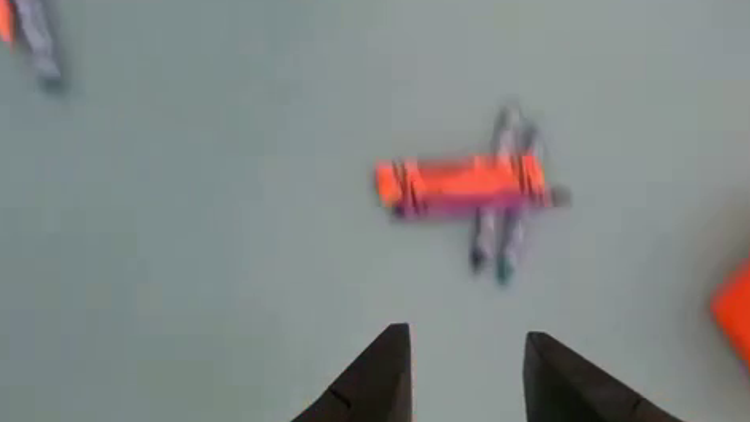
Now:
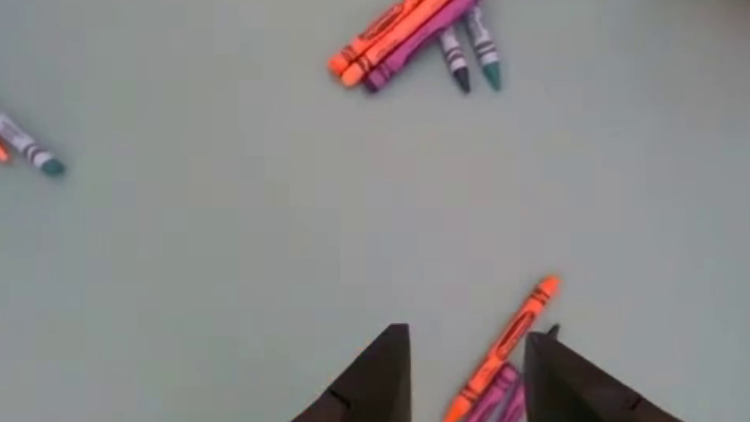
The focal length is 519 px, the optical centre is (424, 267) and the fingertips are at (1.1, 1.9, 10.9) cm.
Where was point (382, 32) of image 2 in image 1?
[440, 179]
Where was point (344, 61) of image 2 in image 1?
[392, 177]
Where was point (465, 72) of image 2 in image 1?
[484, 258]
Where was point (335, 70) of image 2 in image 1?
[378, 180]
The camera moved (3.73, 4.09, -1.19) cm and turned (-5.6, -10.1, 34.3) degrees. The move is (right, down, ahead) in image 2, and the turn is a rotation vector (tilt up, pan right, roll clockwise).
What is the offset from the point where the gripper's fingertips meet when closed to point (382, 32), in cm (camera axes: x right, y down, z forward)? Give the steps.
Same point in image 1: (440, 179)
Lens distortion: small
Without the rotation = (440, 179) rotated by (5.6, 10.1, -34.3) degrees = (459, 107)
Parallax in x = 459 - 382 = 77 px
Pixels from centre = 459 - 424 = 35 px
Depth = (focal length · move right - pixels from centre · move ahead) / parallax = (519 · 3.73 - 35 · (-1.19)) / 77 = (1935.87 - (-41.65)) / 77 = 1977.52 / 77 = 25.7 cm
Right of the camera = (x - centre x) · depth / focal length = (382 - 424) · 25.7 / 519 = -2.1 cm
Down from the camera = (y - centre y) · depth / focal length = (32 - 267) · 25.7 / 519 = -11.6 cm
From the fingertips = (right, down, depth) - fingertips = (-2.1, -11.6, 25.7) - (1.1, 1.9, 10.9) = (-3.2, -13.5, 14.8) cm
Is that point where the fingertips would close? no
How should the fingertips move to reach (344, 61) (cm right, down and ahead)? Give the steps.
Same point in image 1: (392, 177)
Lens distortion: small
Without the rotation = (392, 177) rotated by (5.6, 10.1, -34.3) degrees = (418, 135)
Parallax in x = 418 - 344 = 74 px
Pixels from centre = 418 - 424 = -6 px
Depth = (focal length · move right - pixels from centre · move ahead) / parallax = (519 · 3.73 - (-6) · (-1.19)) / 74 = (1935.87 - 7.14) / 74 = 1928.73 / 74 = 26.1 cm
Right of the camera = (x - centre x) · depth / focal length = (344 - 424) · 26.1 / 519 = -4.0 cm
Down from the camera = (y - centre y) · depth / focal length = (61 - 267) · 26.1 / 519 = -10.4 cm
From the fingertips = (right, down, depth) - fingertips = (-4.0, -10.4, 26.1) - (1.1, 1.9, 10.9) = (-5.1, -12.3, 15.2) cm
Is that point where the fingertips would close? no
